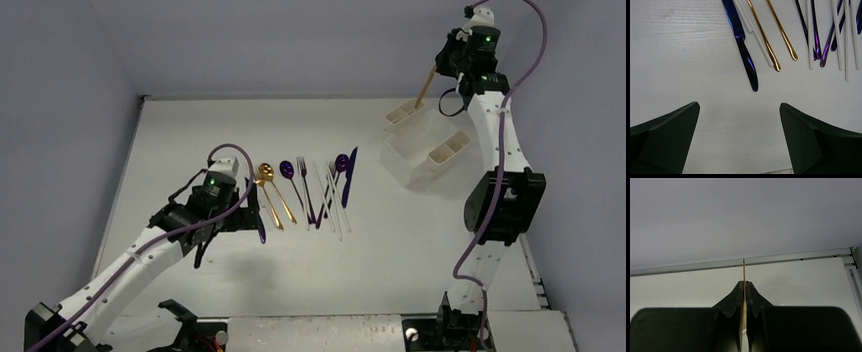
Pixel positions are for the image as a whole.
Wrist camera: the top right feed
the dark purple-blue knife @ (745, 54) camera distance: 259 mm
